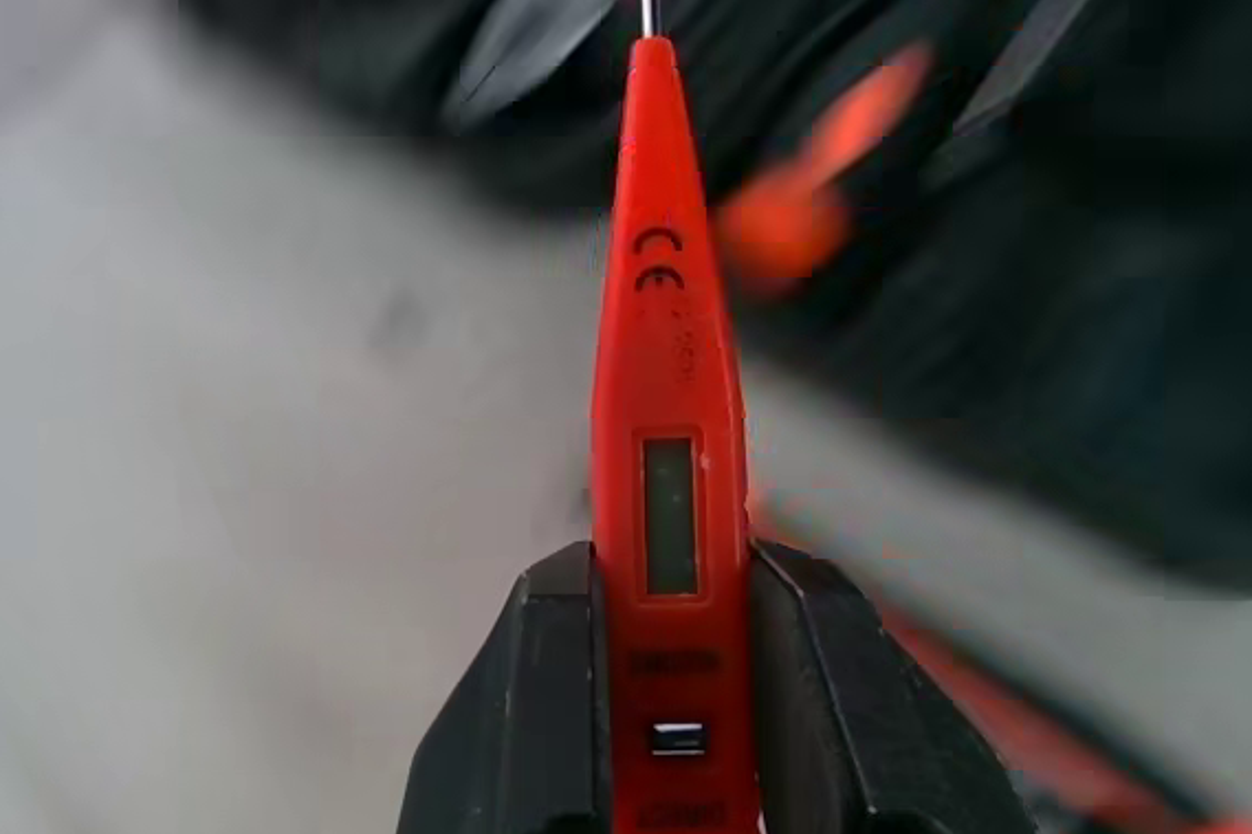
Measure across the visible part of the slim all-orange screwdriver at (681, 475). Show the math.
True span ≈ 1.5 cm
Edge pixels: (594, 479), (745, 473)
Span in pixels = √((745 − 594)² + (479 − 473)²) = 151 px
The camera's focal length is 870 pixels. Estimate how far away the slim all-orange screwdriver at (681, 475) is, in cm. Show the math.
Distance from the camera = focal length × true span / span in pixels = 870 × 1.5 / 151 = 8.6 cm
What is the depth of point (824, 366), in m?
0.148
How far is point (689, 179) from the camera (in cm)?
9.2
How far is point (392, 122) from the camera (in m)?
0.172
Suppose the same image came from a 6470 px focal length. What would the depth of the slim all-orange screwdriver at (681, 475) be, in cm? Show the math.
Distance from the camera = focal length × true span / span in pixels = 6470 × 1.5 / 151 = 64.3 cm
